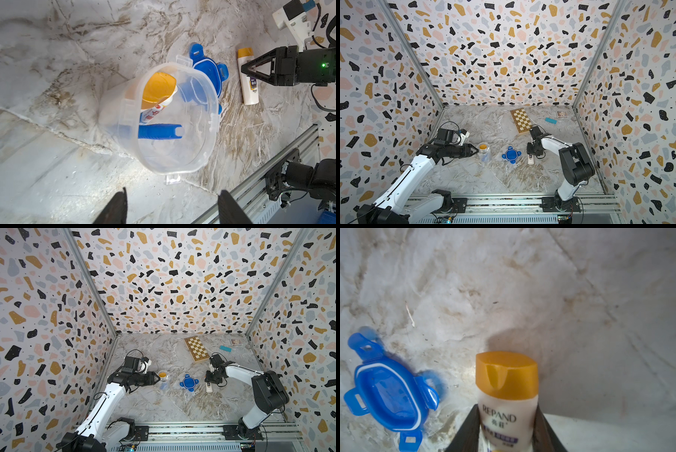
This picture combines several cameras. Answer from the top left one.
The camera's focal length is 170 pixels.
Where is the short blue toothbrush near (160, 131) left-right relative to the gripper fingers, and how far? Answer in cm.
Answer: left 1.4 cm
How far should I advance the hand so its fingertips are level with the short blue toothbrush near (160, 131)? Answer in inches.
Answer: 3.0 in
